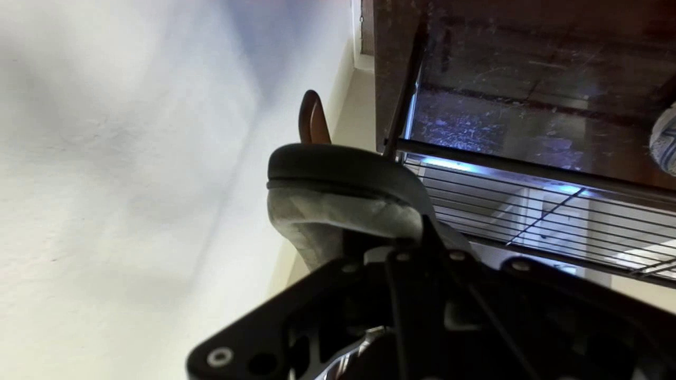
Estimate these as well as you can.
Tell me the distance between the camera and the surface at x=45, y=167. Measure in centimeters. Approximately 36cm.
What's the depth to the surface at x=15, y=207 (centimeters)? The depth is 34cm.
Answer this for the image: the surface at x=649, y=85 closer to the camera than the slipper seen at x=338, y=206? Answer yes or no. No
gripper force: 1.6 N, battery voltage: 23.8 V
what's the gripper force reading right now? the gripper force is 1.6 N.
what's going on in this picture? a black gripper is up against a grey and black item that looks like a shoe or slipper, with a dark wire rack and a pale wall around it.
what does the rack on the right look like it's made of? dark metal wire
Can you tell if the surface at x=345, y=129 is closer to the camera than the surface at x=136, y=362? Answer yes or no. No
